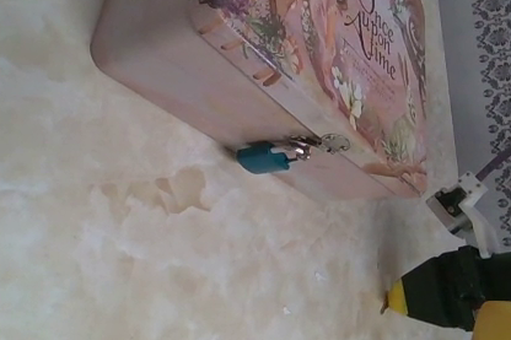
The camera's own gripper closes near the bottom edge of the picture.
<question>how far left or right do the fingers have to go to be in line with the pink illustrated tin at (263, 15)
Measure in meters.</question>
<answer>Right: 0.013 m.</answer>
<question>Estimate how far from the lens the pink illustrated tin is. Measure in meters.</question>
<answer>Around 0.216 m.</answer>
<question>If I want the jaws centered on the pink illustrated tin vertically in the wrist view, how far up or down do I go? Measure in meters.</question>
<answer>Up: 0.030 m.</answer>
